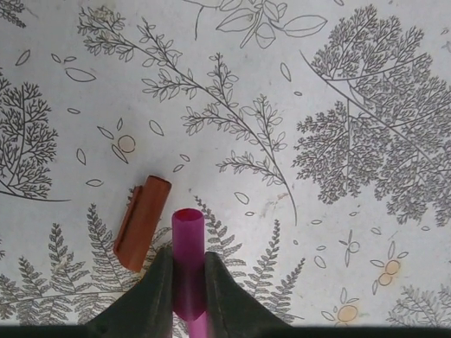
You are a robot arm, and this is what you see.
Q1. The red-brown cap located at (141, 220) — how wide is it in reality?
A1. 0.014 m.

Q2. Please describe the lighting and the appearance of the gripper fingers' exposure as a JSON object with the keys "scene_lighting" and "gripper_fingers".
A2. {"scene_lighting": "soft and somewhat dim", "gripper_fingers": "very dark, with little visible detail"}

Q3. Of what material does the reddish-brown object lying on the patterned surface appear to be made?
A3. It appears to be plastic.

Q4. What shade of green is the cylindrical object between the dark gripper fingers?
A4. The cylindrical object between the gripper fingers is magenta, not green.

